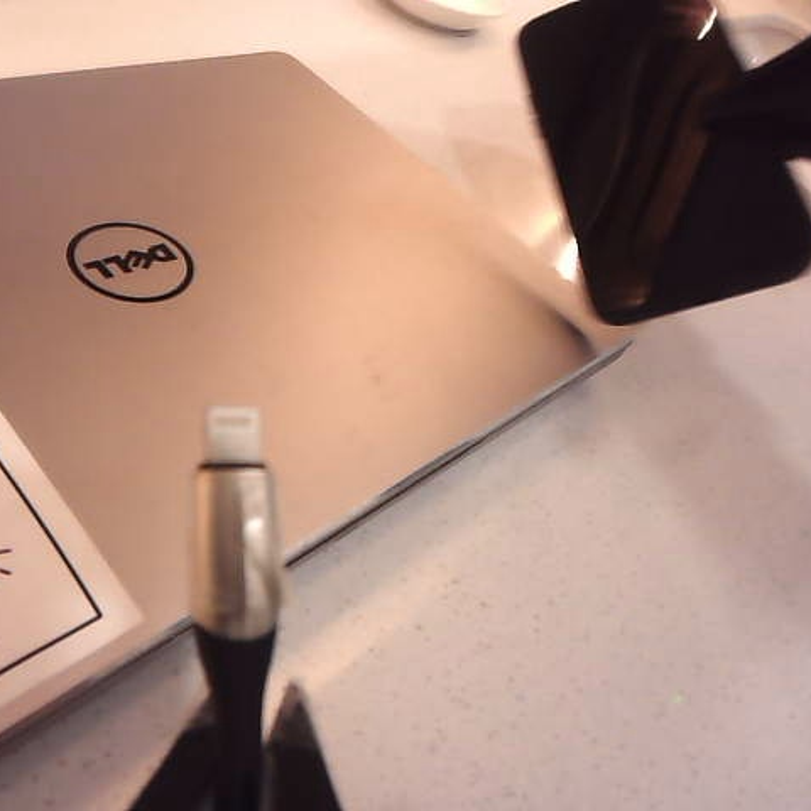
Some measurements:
[request] To point the jaws dead-on at the phone at (661,159), how much should they move horizontally and vertically in the gripper's frame (centimetres)?
[reply] 13.7 centimeters right, then 1.8 centimeters up
[request] The laptop lid at (110,271), relative to the gripper: left side or right side?
[reply] Left
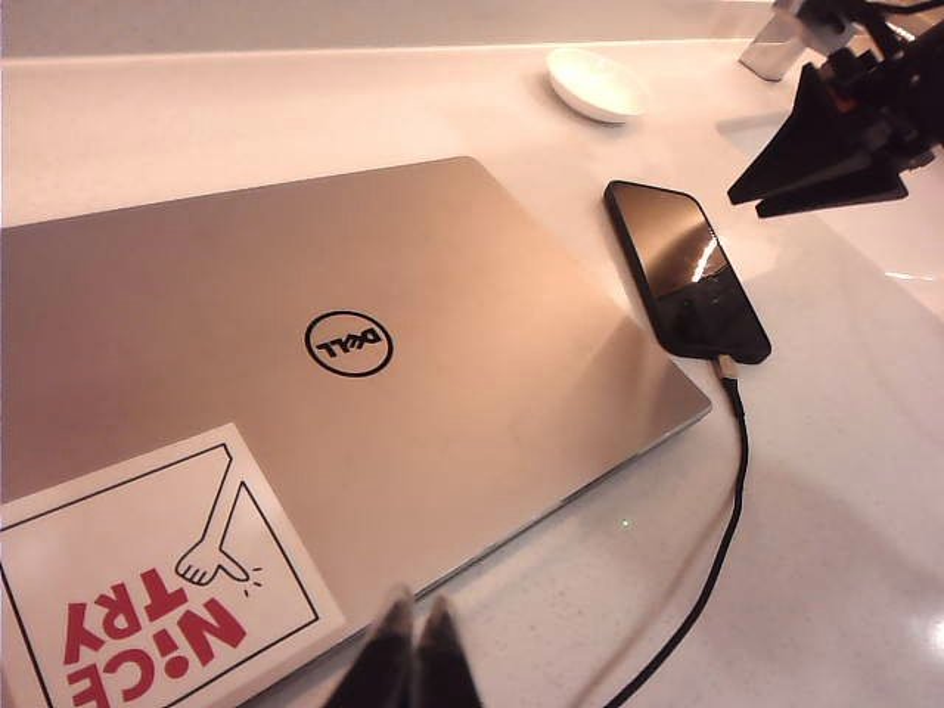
[request] The phone at (688,273), relative to the gripper: left side or right side?
[reply] Right
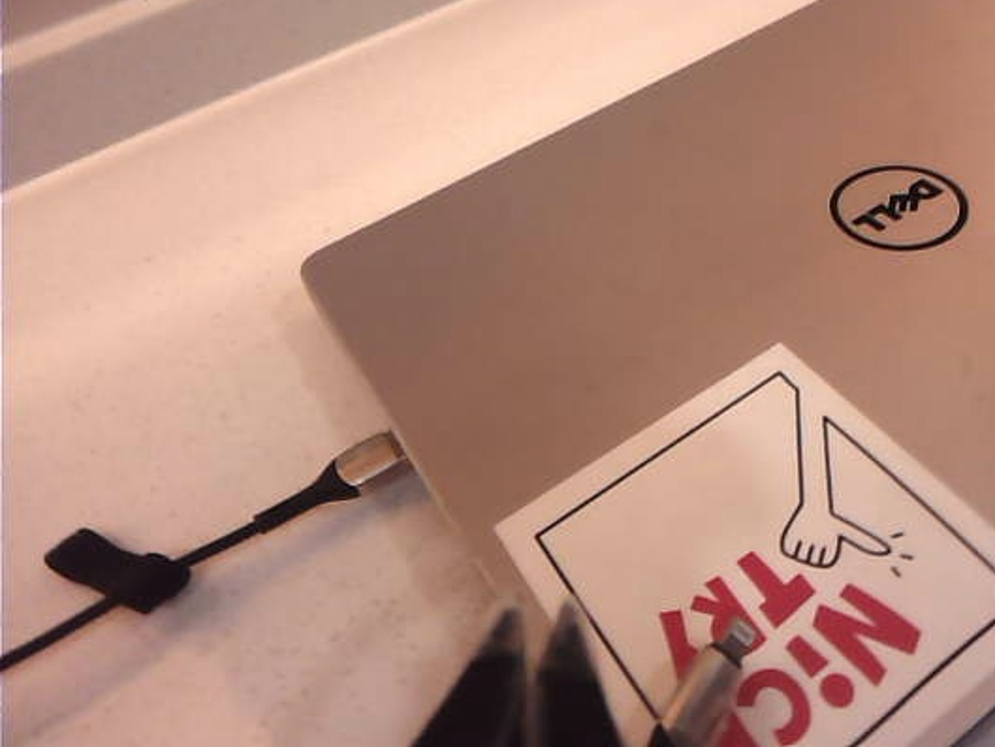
[request] The plug at (369,460), relative to the gripper: left side or right side?
[reply] Left
